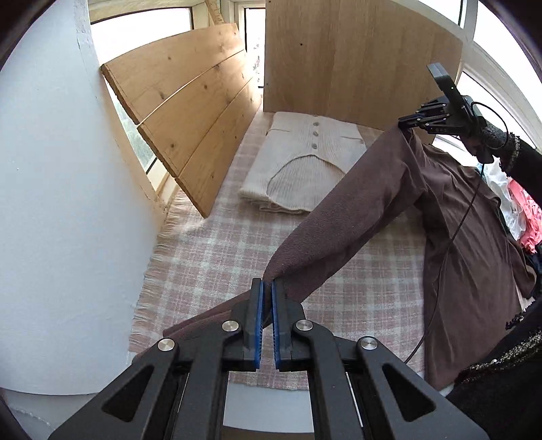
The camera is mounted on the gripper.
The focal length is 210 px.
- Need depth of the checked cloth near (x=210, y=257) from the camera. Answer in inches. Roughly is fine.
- 11 inches
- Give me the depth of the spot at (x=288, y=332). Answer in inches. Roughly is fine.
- 3 inches
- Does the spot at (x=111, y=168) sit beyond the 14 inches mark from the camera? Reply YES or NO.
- NO
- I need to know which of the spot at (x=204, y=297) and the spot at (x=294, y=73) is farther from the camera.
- the spot at (x=294, y=73)
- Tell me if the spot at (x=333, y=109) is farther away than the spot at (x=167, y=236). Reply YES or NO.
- YES
